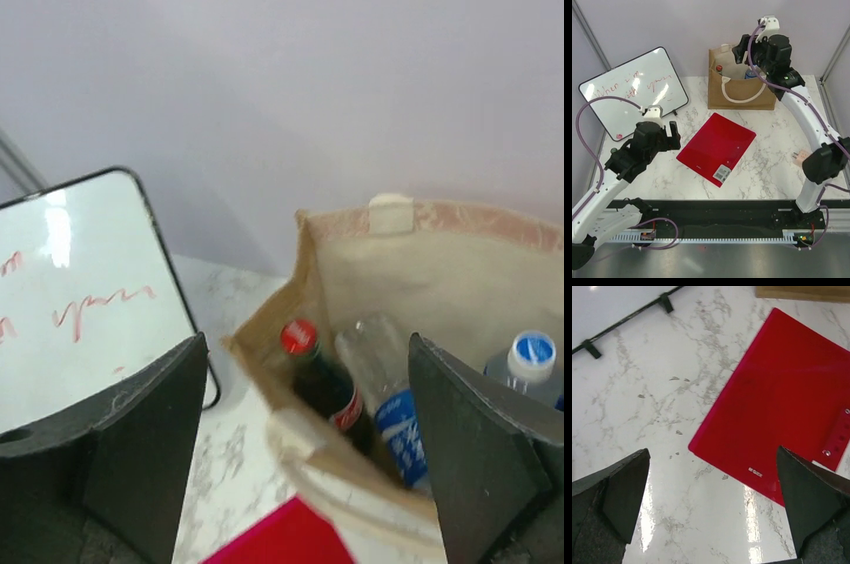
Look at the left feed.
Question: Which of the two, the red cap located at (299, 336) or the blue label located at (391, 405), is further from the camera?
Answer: blue label

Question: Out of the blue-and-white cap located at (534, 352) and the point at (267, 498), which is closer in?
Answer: blue-and-white cap located at (534, 352)

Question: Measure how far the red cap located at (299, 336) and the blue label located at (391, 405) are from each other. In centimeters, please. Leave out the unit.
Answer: 13.0

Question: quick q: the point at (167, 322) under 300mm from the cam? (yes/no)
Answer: No

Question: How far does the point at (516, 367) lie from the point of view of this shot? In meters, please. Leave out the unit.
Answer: 0.323

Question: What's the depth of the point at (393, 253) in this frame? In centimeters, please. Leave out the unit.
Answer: 40.1

